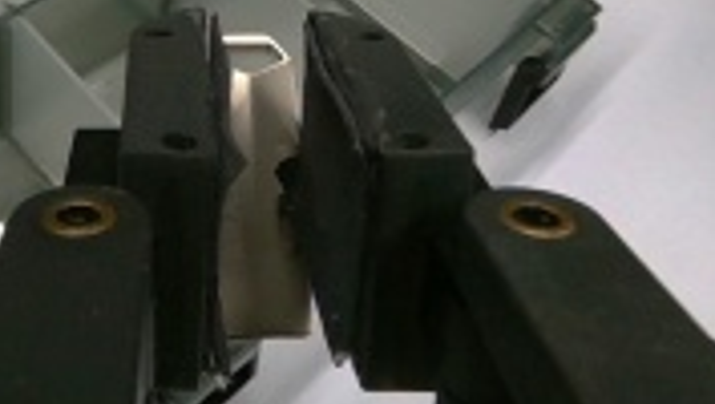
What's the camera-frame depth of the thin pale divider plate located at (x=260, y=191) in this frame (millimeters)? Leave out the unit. 96
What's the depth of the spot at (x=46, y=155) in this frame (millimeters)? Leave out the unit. 175
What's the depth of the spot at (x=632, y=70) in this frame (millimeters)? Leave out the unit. 260
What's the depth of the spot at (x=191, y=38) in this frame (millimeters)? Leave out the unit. 87
